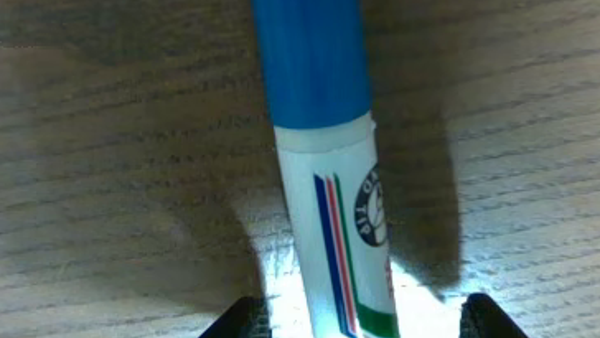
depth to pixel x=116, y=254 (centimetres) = 9.8
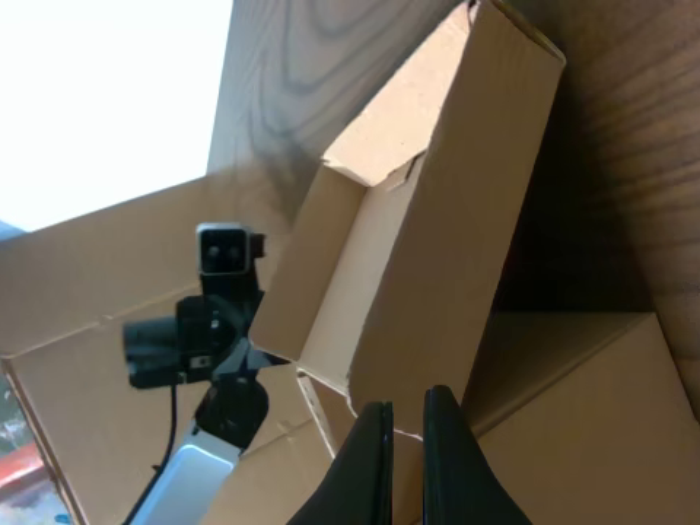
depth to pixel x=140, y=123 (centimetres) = 66.0
